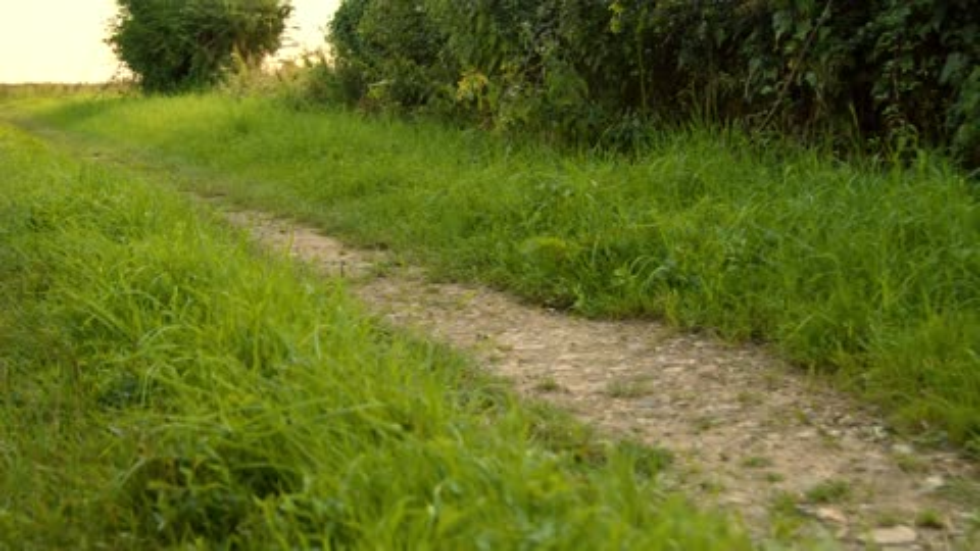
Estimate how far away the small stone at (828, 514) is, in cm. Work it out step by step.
Endpoints: (813, 512), (847, 518)
Actual size ≈ 8.7 cm
Size in pixels = sqrt((847 - 813)^2 + (518 - 512)^2) = 35 px
Focal length ≈ 990 px
Distance = focal length * actual size / size in pixels = 990 * 8.7 / 35 = 246.1 cm
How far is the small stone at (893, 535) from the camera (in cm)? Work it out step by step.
Endpoints: (869, 536), (917, 533)
Actual size ≈ 11.7 cm
Size in pixels = sqrt((917 - 869)^2 + (536 - 533)^2) = 48 px
Distance = focal length * actual size / size in pixels = 990 * 11.7 / 48 = 241.3 cm
